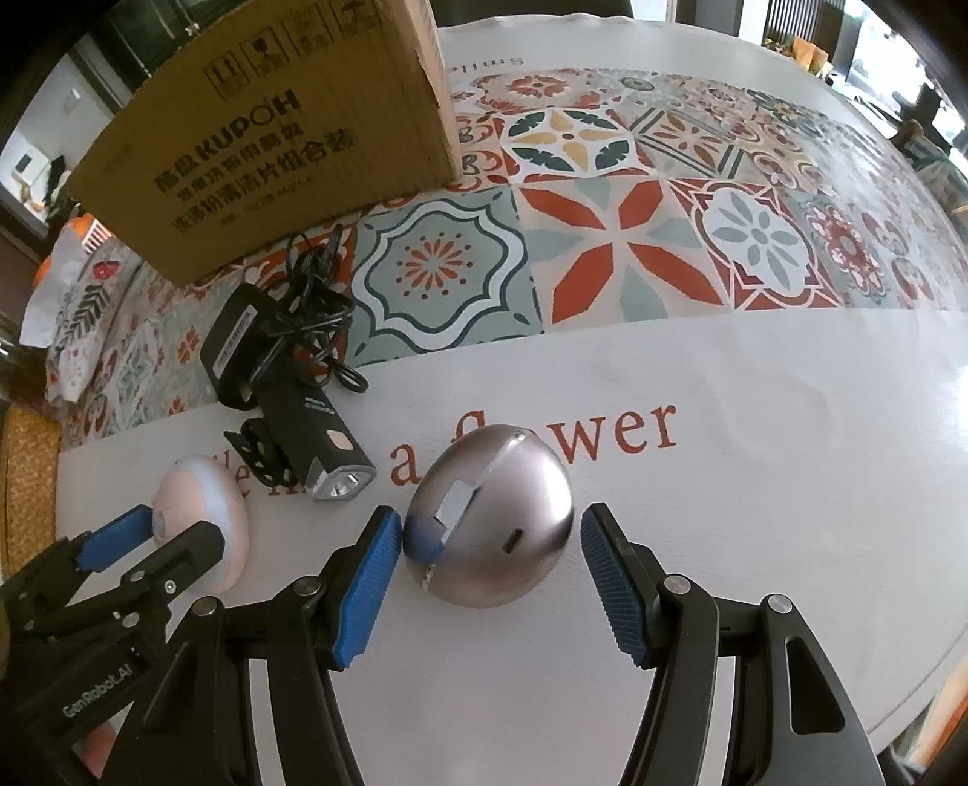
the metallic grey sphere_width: 50 millimeters
